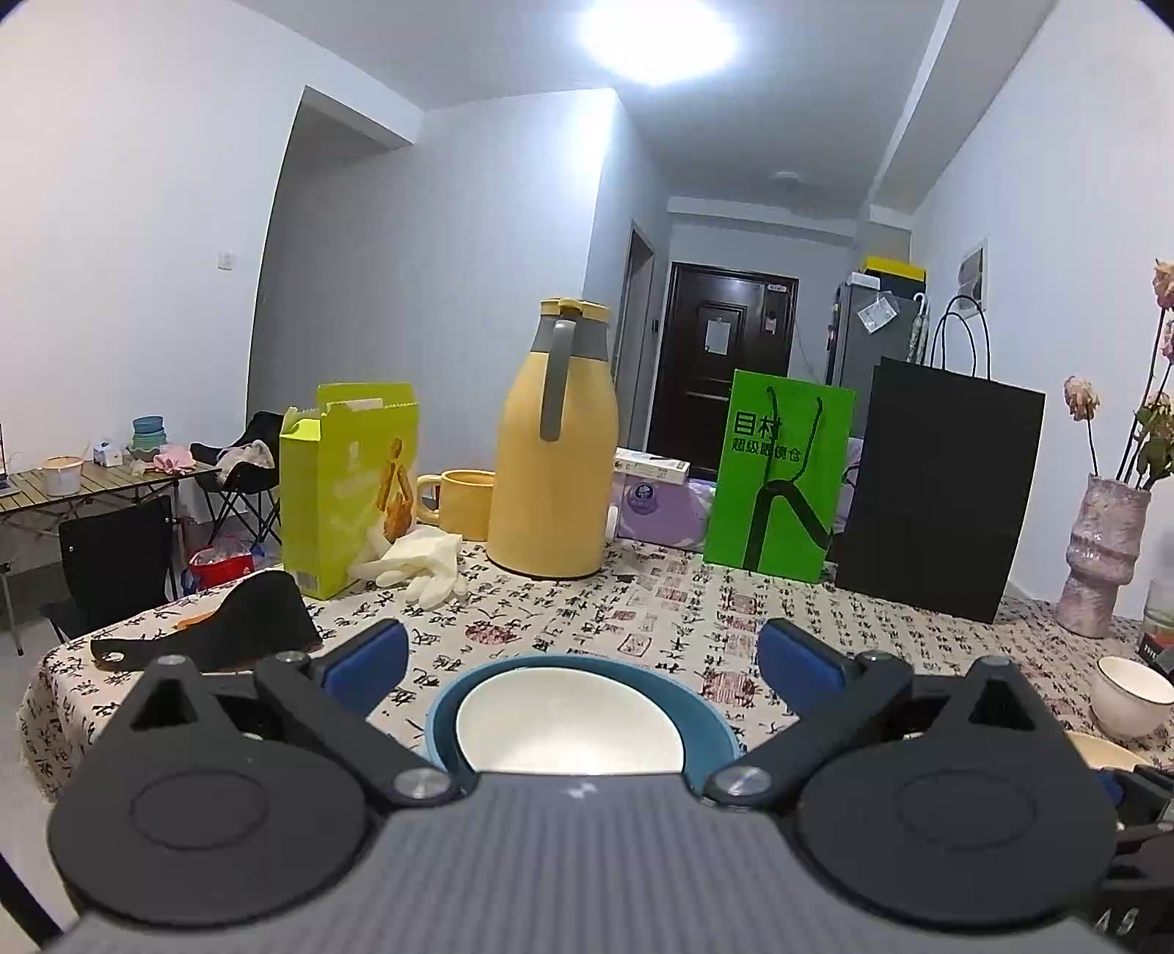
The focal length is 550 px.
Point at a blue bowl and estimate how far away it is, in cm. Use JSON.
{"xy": [708, 723], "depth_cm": 27.7}
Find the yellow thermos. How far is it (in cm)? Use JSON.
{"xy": [549, 456], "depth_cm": 61.5}
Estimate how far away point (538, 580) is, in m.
0.639
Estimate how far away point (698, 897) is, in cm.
4.3
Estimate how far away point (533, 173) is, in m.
2.976
